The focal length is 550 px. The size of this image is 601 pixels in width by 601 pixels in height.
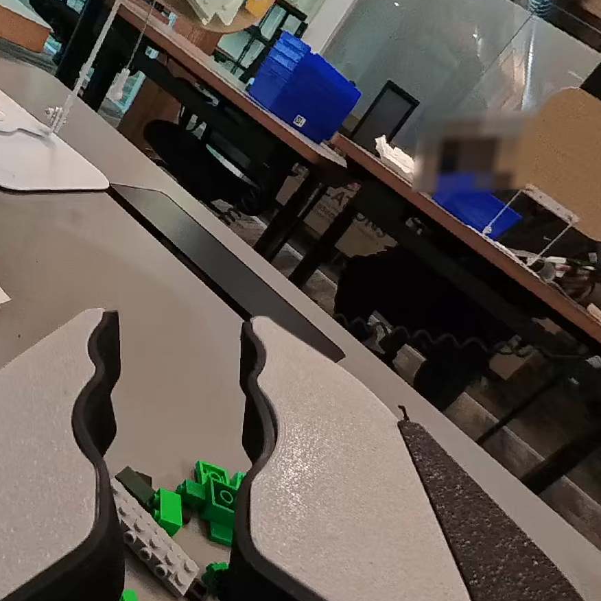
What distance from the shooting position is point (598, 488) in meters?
3.894

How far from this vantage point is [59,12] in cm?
261.4

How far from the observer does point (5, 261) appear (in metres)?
0.281

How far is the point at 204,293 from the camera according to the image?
42.8 cm

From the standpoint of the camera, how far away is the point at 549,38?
3.639 meters

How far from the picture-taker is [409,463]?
0.088 metres

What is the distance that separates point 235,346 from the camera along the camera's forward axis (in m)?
0.387
